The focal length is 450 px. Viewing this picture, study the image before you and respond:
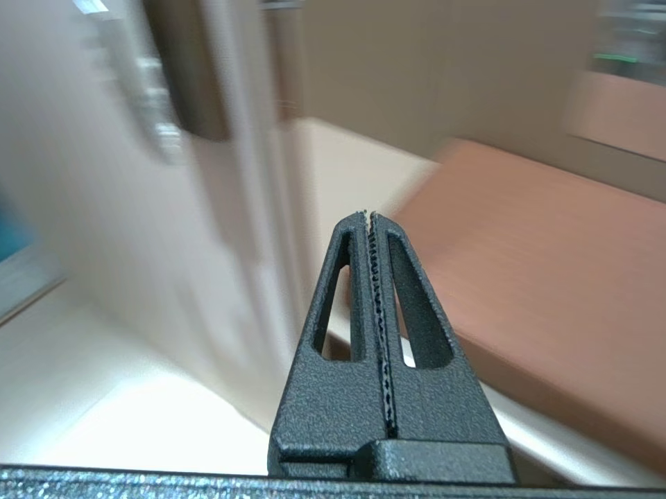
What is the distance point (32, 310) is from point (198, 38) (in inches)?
53.91

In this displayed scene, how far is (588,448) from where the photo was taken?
60.8 centimetres

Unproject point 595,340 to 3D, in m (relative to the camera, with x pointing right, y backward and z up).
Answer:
(0.358, -0.612, -0.124)

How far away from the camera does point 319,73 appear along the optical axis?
108.3 cm

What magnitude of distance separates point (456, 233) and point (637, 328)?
285mm

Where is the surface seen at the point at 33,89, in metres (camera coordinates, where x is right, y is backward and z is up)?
(-0.378, -0.553, 0.202)

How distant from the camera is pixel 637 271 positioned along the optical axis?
686 millimetres

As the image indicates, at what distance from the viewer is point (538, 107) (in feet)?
2.73

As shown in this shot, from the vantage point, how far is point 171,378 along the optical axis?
1.17 m

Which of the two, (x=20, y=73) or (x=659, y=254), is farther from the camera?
(x=659, y=254)

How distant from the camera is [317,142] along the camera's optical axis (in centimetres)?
110.9

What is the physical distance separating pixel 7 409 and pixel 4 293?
0.42 m

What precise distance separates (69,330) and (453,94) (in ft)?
4.02

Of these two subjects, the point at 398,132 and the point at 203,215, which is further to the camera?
the point at 398,132

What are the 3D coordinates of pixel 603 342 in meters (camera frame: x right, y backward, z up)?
(0.367, -0.609, -0.126)

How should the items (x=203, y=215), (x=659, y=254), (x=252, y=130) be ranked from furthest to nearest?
1. (x=659, y=254)
2. (x=203, y=215)
3. (x=252, y=130)

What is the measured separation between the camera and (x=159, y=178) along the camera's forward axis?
0.52 metres

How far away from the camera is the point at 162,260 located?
68.9 cm

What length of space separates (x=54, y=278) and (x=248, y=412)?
85.1 centimetres

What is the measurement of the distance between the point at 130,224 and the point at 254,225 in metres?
0.30

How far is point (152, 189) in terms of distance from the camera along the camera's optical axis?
546mm

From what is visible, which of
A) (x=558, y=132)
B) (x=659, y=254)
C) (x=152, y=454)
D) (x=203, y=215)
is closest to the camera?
(x=203, y=215)

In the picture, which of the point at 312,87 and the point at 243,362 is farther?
the point at 312,87
